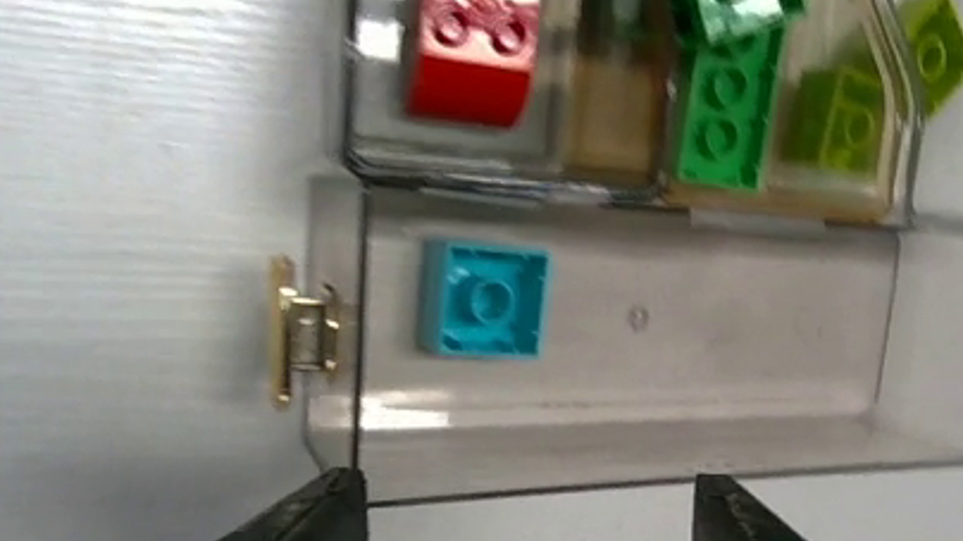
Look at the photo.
<question>gripper aperture needed for the cyan brick in m? Just the number.</question>
<answer>0.036</answer>
<question>How far back from the lens is the brass latch in m? Just the number.</question>
<answer>0.236</answer>
<question>What distance is the cyan brick from the camera at in m? Just the number.</question>
<answer>0.279</answer>
